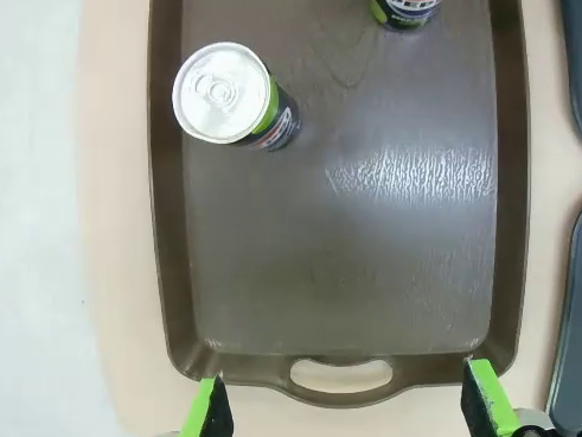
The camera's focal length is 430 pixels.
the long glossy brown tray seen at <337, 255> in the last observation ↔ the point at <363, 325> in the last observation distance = 6.2cm
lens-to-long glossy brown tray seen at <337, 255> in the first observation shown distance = 33.4cm
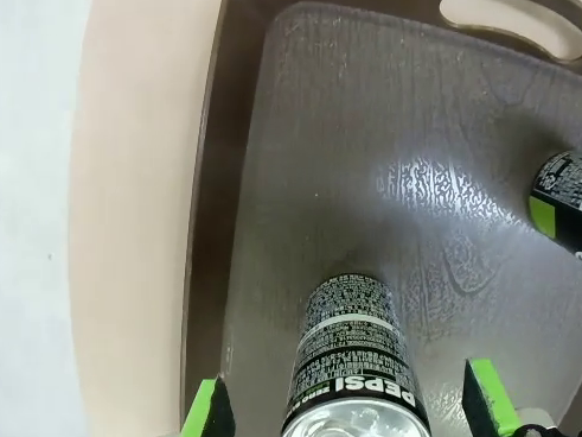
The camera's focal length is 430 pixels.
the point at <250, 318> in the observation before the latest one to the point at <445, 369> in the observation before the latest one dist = 16.8cm
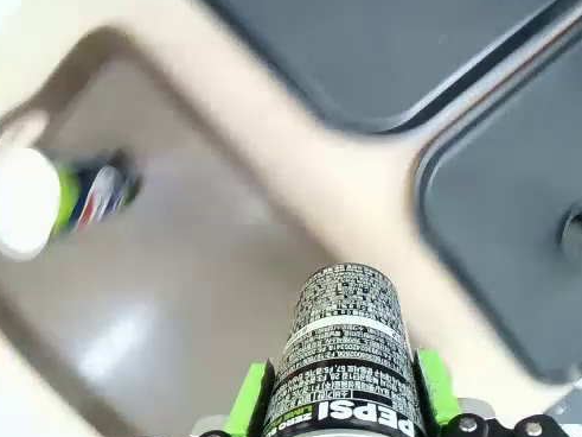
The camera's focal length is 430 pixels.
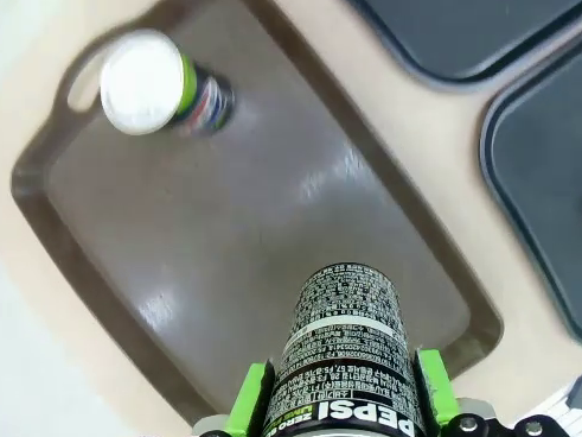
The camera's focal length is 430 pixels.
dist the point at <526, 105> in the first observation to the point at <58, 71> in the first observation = 40.3cm
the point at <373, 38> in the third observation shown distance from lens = 27.2cm
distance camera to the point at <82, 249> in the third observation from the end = 25.3cm
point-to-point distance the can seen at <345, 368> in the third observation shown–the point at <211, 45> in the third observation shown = 24.4cm
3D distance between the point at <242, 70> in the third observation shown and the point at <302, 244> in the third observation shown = 13.0cm
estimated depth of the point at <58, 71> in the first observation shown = 35.1cm
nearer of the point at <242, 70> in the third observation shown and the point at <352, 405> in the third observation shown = the point at <352, 405> in the third observation shown
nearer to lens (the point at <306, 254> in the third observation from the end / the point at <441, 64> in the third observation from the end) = the point at <441, 64> in the third observation from the end
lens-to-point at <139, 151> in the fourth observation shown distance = 34.9cm
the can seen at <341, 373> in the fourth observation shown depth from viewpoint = 10.5cm
